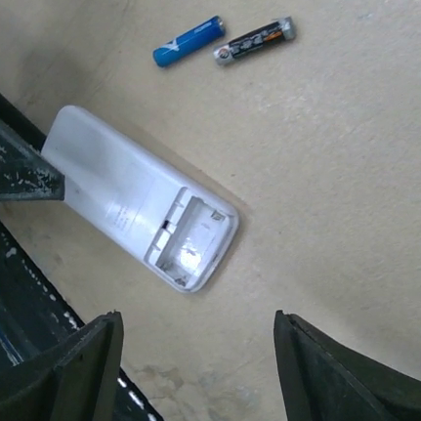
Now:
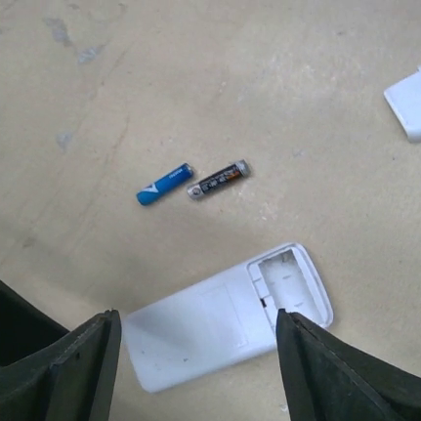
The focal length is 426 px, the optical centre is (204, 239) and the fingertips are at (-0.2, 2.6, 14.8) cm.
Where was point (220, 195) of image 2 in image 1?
[253, 61]
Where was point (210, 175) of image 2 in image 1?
[245, 34]
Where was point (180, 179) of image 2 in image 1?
[207, 36]
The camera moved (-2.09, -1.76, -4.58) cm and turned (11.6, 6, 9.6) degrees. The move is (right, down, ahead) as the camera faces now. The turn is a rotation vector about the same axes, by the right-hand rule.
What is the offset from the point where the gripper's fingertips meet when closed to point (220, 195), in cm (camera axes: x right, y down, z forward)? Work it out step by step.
In image 1: (253, 61)
Lens distortion: small
Corrected for the turn = (253, 61) rotated by (-11.6, -6, -9.6) degrees = (185, 154)
Disparity in y = 154 - 195 = -41 px
Pixels from centre = 154 - 239 = -85 px
Depth = (focal length × move down - pixels from centre × move ahead) / disparity = (426 × (-1.76) - (-85) × (-4.58)) / (-41) = (-749.76 - 389.3) / (-41) = -1139.06 / (-41) = 27.8 cm
Right of the camera = (x - centre x) × depth / focal length = (220 - 204) × 27.8 / 426 = 1.0 cm
Down from the camera = (y - centre y) × depth / focal length = (195 - 239) × 27.8 / 426 = -2.9 cm
From the fingertips = (right, down, depth) - fingertips = (1.0, -2.9, 27.8) - (-0.2, 2.6, 14.8) = (1.2, -5.5, 13.0) cm
Between the fingers? no
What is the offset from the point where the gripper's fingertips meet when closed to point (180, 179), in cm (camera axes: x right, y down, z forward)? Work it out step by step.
In image 1: (207, 36)
Lens distortion: small
Corrected for the turn = (207, 36) rotated by (-11.6, -6, -9.6) degrees = (139, 138)
Disparity in x = 139 - 180 = -41 px
Pixels from centre = 139 - 204 = -65 px
Depth = (focal length × move right - pixels from centre × move ahead) / disparity = (426 × (-2.09) - (-65) × (-4.58)) / (-41) = (-890.34 - 297.7) / (-41) = -1188.04 / (-41) = 29.0 cm
Right of the camera = (x - centre x) × depth / focal length = (180 - 204) × 29.0 / 426 = -1.6 cm
Down from the camera = (y - centre y) × depth / focal length = (179 - 239) × 29.0 / 426 = -4.1 cm
From the fingertips = (right, down, depth) - fingertips = (-1.6, -4.1, 29.0) - (-0.2, 2.6, 14.8) = (-1.4, -6.7, 14.2) cm
Between the fingers? no
